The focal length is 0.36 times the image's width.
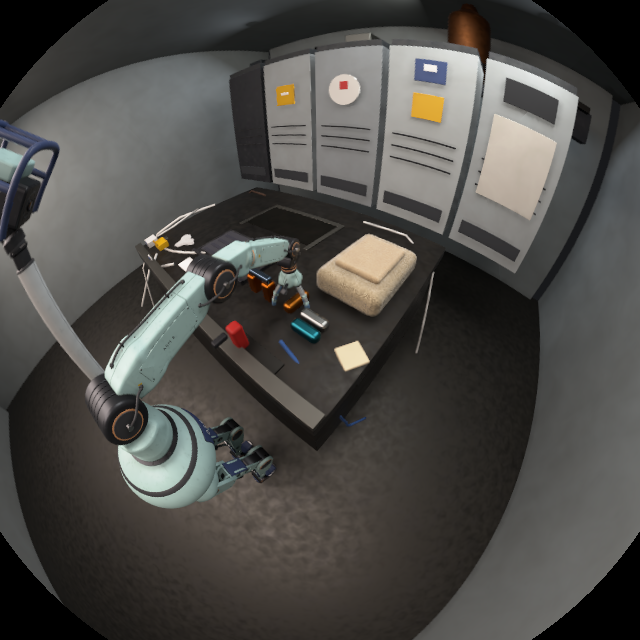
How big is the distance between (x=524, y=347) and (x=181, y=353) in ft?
10.439

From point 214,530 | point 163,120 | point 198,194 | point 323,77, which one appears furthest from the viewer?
point 198,194

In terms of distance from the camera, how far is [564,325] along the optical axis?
4.192 feet

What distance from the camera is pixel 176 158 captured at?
2.154m

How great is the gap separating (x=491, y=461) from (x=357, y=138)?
2.493m

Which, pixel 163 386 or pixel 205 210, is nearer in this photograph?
pixel 163 386

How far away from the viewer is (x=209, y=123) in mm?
2161

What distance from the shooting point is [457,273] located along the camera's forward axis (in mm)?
2322

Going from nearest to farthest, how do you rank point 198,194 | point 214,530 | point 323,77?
point 214,530 → point 323,77 → point 198,194

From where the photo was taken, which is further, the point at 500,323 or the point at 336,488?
the point at 500,323

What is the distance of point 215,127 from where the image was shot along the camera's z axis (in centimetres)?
227.2

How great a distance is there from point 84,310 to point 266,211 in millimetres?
2972

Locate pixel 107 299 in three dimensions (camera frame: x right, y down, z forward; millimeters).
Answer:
(-2831, -273, 2150)

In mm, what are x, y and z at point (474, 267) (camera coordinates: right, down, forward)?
(1953, -664, 2420)

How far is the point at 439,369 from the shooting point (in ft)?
5.163

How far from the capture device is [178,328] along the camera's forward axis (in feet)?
1.367

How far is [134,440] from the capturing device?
32.6 centimetres

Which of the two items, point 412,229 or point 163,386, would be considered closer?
point 163,386

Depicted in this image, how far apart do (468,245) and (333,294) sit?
1132 millimetres

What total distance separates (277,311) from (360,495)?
113.3 cm

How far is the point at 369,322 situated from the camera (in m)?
0.925

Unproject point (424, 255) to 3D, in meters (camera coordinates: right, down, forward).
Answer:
(0.623, -0.384, 1.245)

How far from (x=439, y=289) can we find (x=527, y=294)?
1.400 meters
